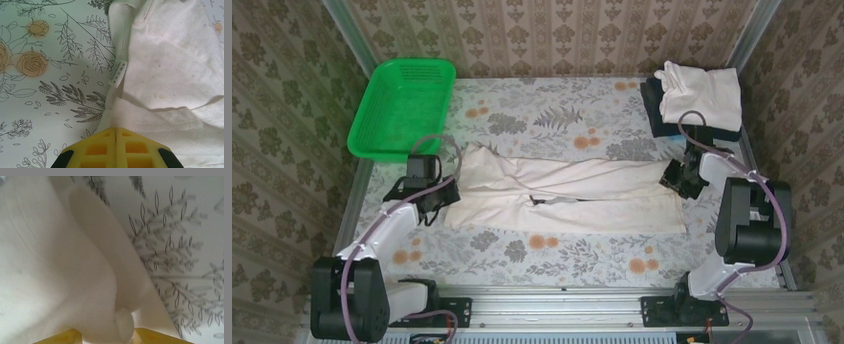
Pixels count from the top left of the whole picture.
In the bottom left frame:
Estimate the distance from the camera to the cream t-shirt located at (25, 263).
a) 90 mm b) 57 mm
a

Compute the x-y correction (end-effector frame, no approach) needed to point the gripper at the cream t-shirt located at (25, 263).
a) 41 mm right, then 36 mm down b) 41 mm right, then 36 mm up c) 41 mm left, then 36 mm up d) 41 mm left, then 36 mm down
c

